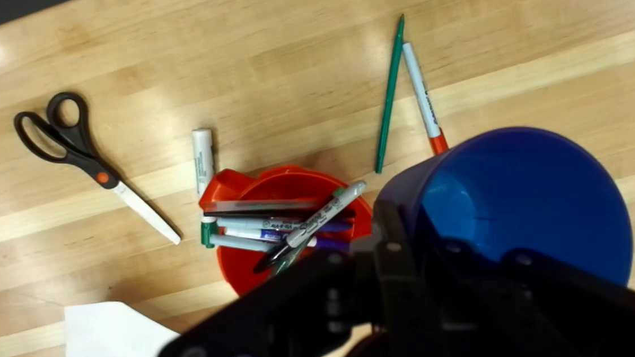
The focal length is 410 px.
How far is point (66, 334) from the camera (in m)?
0.425
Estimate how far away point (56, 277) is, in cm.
45.5
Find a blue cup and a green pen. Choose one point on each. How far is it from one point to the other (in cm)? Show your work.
Blue cup: at (535, 201), depth ≈ 19.1 cm
Green pen: at (391, 94), depth ≈ 38.6 cm
Difference across the image ≈ 9.9 cm
Depth difference = 38.6 - 19.1 = 19.5 cm
Total distance = √(difference across the image² + depth difference²) = √(9.9² + 19.5²) = 21.9 cm
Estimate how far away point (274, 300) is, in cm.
10.0
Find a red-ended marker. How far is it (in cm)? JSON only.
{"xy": [423, 94], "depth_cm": 38.1}
